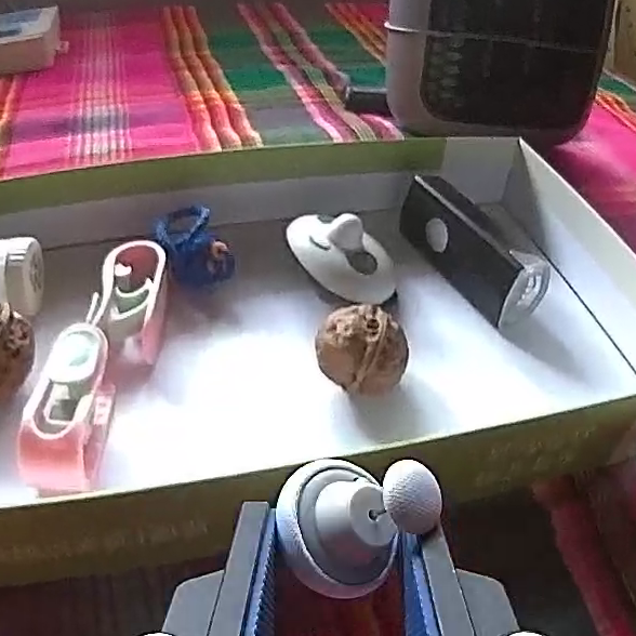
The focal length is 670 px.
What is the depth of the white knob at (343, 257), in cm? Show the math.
Physical size: about 4.3 cm
Edge pixels: (306, 215), (384, 303)
Size in the image = sqrt((384 - 306)^2 + (303 - 215)^2) = 118 px
Depth = focal length * physical size / size in the image = 670 * 4.3 / 118 = 24.4 cm
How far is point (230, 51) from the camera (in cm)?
42.7
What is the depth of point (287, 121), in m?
0.344
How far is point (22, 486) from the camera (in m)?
0.172
